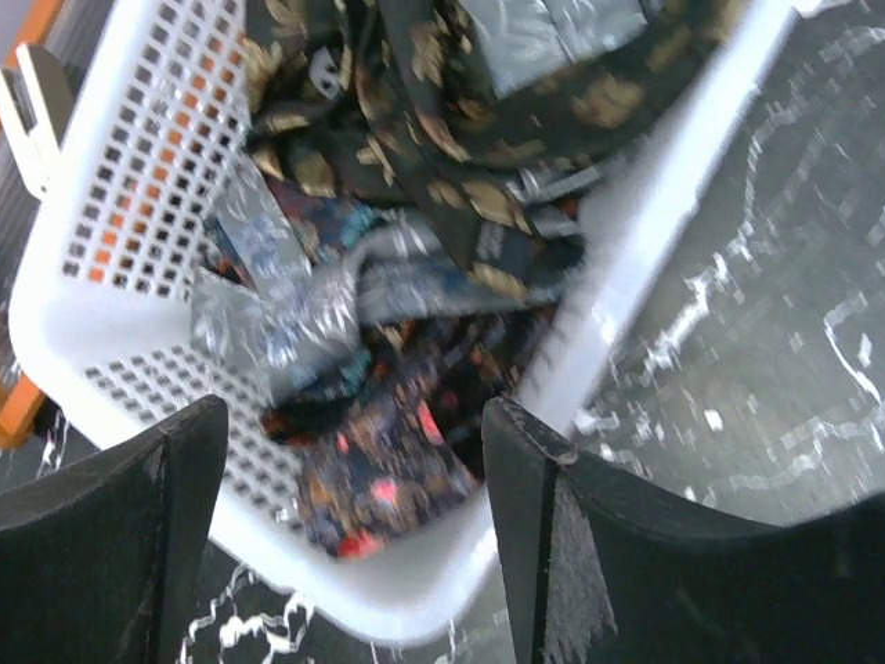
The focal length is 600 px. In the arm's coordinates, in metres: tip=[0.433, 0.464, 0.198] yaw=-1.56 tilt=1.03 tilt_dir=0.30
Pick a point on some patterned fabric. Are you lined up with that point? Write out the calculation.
Patterned fabric: pixel (412, 141)
Where the gripper would land, going straight down: (426, 404)
Error right in the image ≈ -0.023 m
Error up in the image ≈ 0.113 m
Image right, in the arm's axes = (cos(yaw), sin(yaw)) = (cos(-1.56), sin(-1.56)) = (0.011, -1.000)
Image up, in the arm's axes = (-sin(yaw), cos(yaw)) = (1.000, 0.011)
Move = error right × image right + error up × image up = -0.023 × (0.011, -1.000) + 0.113 × (1.000, 0.011) = (0.113, 0.024) m
Goal = tip + move = (0.433, 0.464) + (0.113, 0.024) = (0.546, 0.488) m
Length of the move = √(0.113² + 0.024²) = 0.116 m
Lined up (within 0.02 m)? 0.116 ≥ 0.02, so no
